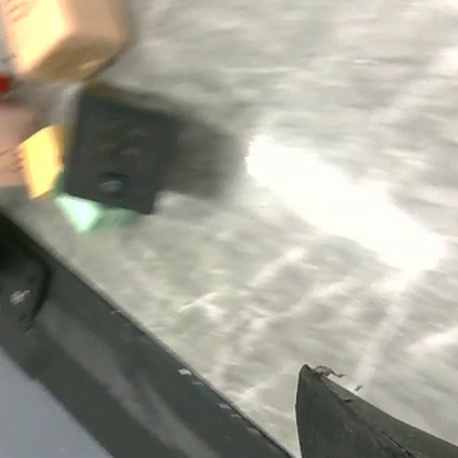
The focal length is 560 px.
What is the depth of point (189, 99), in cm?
34.4
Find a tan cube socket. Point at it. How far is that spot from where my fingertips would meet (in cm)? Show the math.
Where the fingertips would meet: pixel (133, 382), depth ≈ 14.9 cm
Tan cube socket: pixel (63, 21), depth ≈ 32.3 cm
Forward = object depth - fingertip depth = 32.3 - 14.9 = 17.4 cm
Right of the fingertips ≈ -4.8 cm
Down from the fingertips ≈ -18.9 cm
Distance = sqrt(forward^2 + right^2 + down^2) = sqrt(17.4^2 + (-4.8)^2 + (-18.9)^2) = 26.1 cm
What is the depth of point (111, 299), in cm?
43.1
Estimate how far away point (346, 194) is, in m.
0.295
